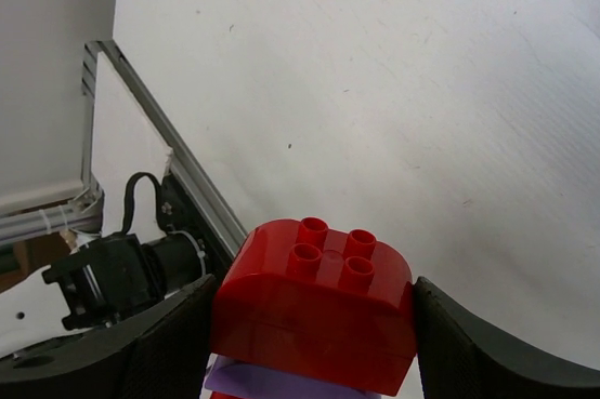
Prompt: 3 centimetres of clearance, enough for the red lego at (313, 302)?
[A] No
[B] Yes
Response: A

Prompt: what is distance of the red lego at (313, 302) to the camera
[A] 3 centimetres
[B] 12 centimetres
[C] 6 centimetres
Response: B

